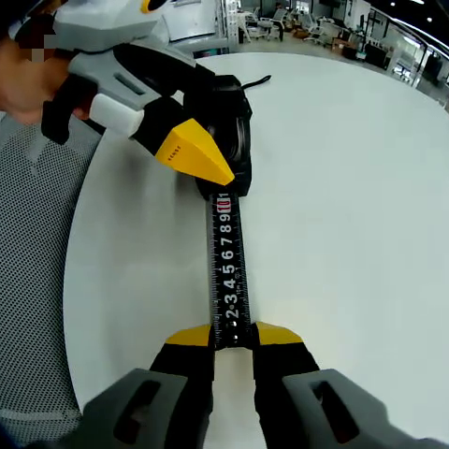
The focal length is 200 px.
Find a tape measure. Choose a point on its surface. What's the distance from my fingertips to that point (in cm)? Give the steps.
Where the fingertips would meet: at (242, 321), depth ≈ 12.5 cm
Tape measure: at (231, 323), depth ≈ 11.2 cm
Forward = object depth - fingertip depth = 11.2 - 12.5 = -1.3 cm
Right of the fingertips ≈ -0.7 cm
Down from the fingertips ≈ -0.6 cm
Distance = sqrt(forward^2 + right^2 + down^2) = sqrt((-1.3)^2 + (-0.7)^2 + (-0.6)^2) = 1.6 cm
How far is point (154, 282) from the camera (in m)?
0.140
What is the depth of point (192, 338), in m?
0.085
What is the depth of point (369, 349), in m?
0.108
